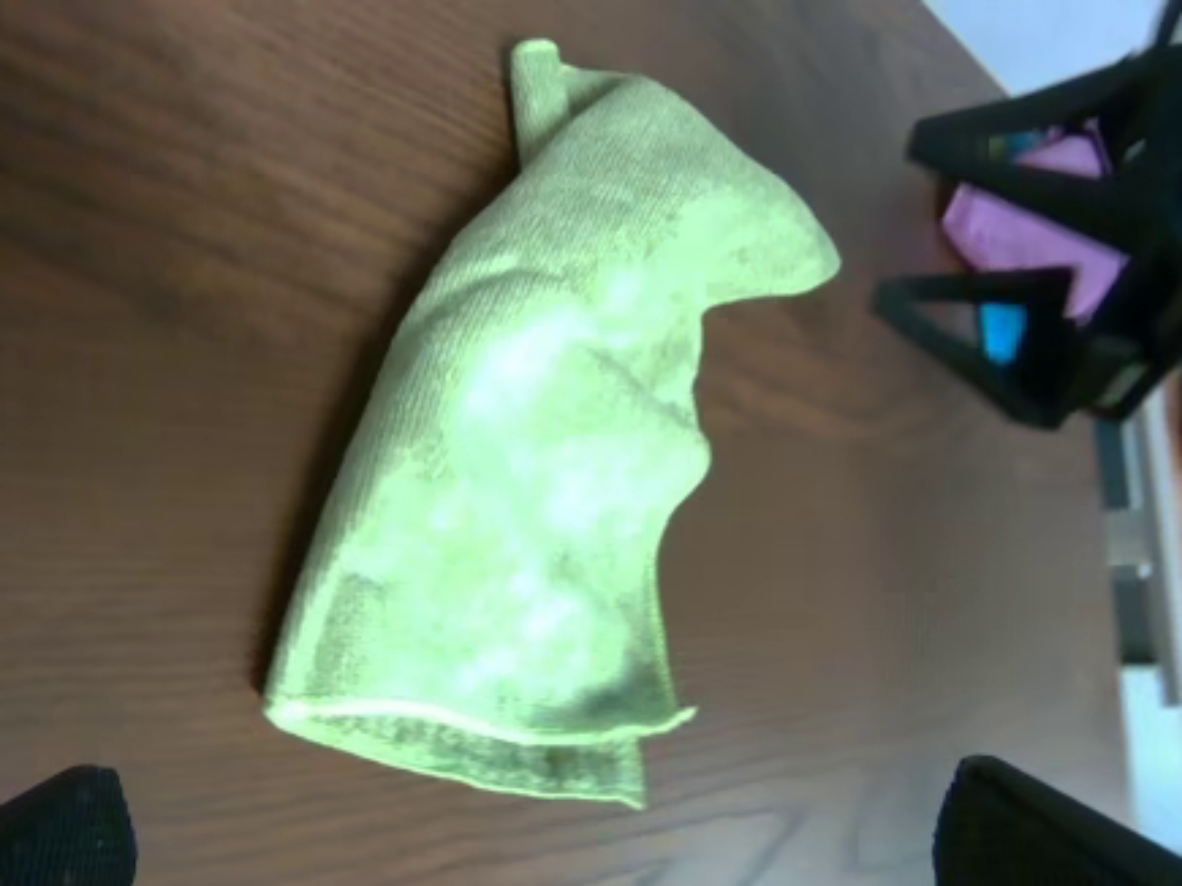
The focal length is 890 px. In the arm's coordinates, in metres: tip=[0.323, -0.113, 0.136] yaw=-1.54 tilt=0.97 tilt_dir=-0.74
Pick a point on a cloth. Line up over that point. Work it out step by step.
Cloth: at (471, 653)
Where the gripper would land: (49, 715)
Gap right in the picture ≈ 0.111 m
Gap up in the picture ≈ 0.015 m
Picture right, in the arm's axes = (cos(yaw), sin(yaw)) = (cos(-1.54), sin(-1.54)) = (0.031, -1.000)
Picture up, in the arm's axes = (-sin(yaw), cos(yaw)) = (1.000, 0.031)
Move = gap right · picture right + gap up · picture up = 0.111 · (0.031, -1.000) + 0.015 · (1.000, 0.031) = (0.018, -0.111) m
New position = tip + move = (0.323, -0.113) + (0.018, -0.111) = (0.341, -0.224) m
Distance to move = √(0.018² + (-0.111)²) = 0.112 m
Lined up to begin with (within 0.02 m)? 0.112 ≥ 0.02, so no
